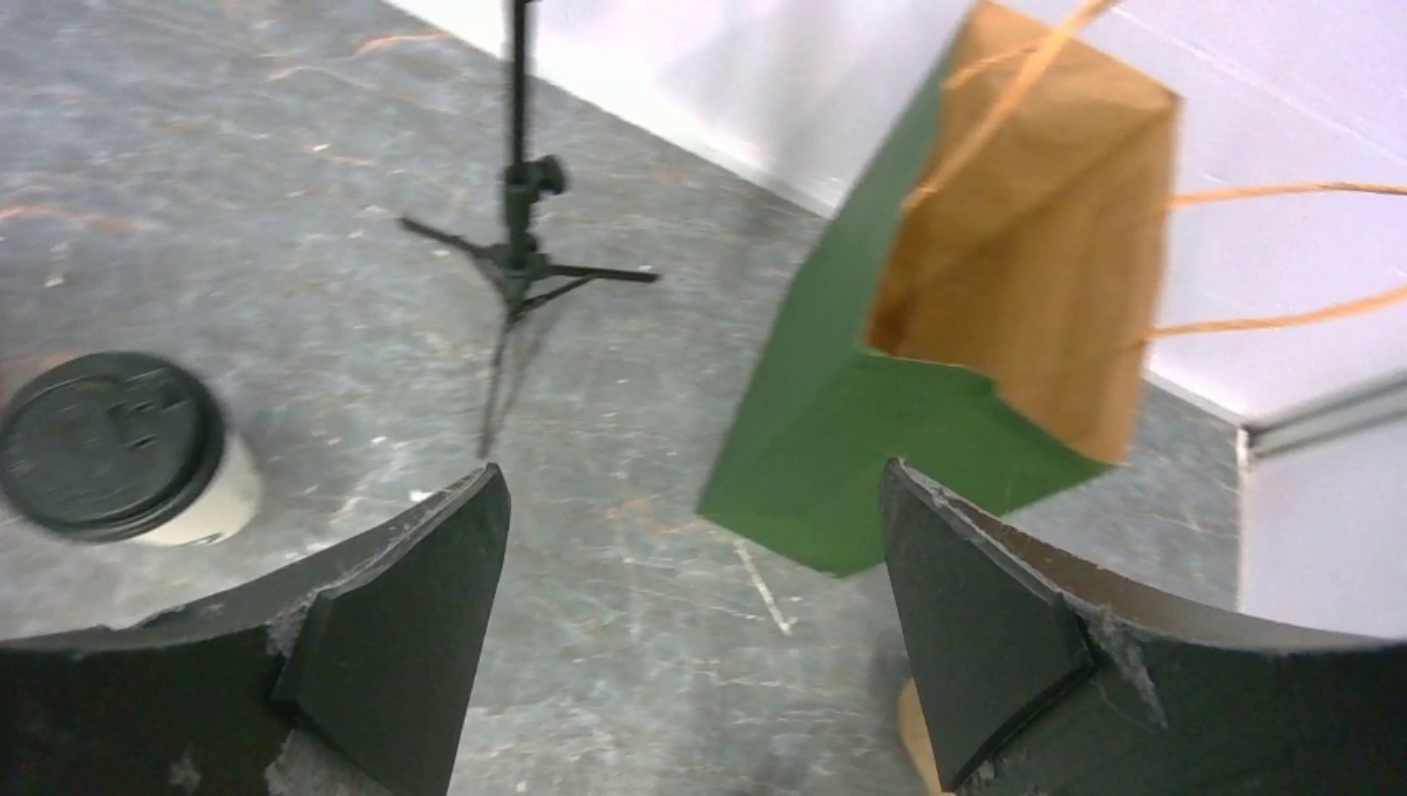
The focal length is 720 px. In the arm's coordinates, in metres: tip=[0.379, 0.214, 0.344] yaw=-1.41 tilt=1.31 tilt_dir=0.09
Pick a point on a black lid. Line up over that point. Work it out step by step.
Black lid: at (115, 423)
Spot straight below the gripper: (573, 635)
Offset right in the image ≈ -0.221 m
Offset up in the image ≈ 0.076 m
Image right, in the arm's axes = (cos(yaw), sin(yaw)) = (cos(-1.41), sin(-1.41)) = (0.160, -0.987)
Image up, in the arm's axes = (-sin(yaw), cos(yaw)) = (0.987, 0.160)
Move = offset right · image right + offset up · image up = -0.221 · (0.160, -0.987) + 0.076 · (0.987, 0.160) = (0.040, 0.230) m
Goal = tip + move = (0.379, 0.214) + (0.040, 0.230) = (0.419, 0.444) m
Length of the move = √(0.040² + 0.230²) = 0.233 m
Already lined up (within 0.02 m)? 0.233 ≥ 0.02, so no
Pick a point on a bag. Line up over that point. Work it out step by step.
Bag: at (1032, 198)
Spot straight below the gripper: (573, 635)
Offset right in the image ≈ 0.236 m
Offset up in the image ≈ 0.231 m
Image right, in the arm's axes = (cos(yaw), sin(yaw)) = (cos(-1.41), sin(-1.41)) = (0.160, -0.987)
Image up, in the arm's axes = (-sin(yaw), cos(yaw)) = (0.987, 0.160)
Move = offset right · image right + offset up · image up = 0.236 · (0.160, -0.987) + 0.231 · (0.987, 0.160) = (0.266, -0.196) m
Goal = tip + move = (0.379, 0.214) + (0.266, -0.196) = (0.645, 0.018) m
Length of the move = √(0.266² + (-0.196)²) = 0.330 m
Already lined up (within 0.02 m)? 0.330 ≥ 0.02, so no
